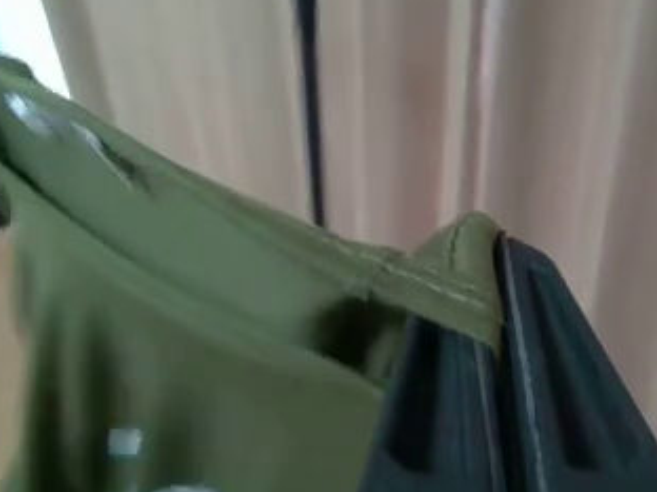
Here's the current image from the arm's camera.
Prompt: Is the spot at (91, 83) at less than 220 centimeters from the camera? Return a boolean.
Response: True

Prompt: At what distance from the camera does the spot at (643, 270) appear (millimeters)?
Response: Around 786 millimeters.

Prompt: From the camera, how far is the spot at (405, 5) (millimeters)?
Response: Maybe 824 millimeters.

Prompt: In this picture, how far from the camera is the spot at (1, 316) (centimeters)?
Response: That's 159.4 centimeters.

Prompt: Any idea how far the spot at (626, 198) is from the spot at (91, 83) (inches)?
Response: Close to 44.0 inches.

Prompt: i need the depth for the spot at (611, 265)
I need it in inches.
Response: Close to 32.4 inches.

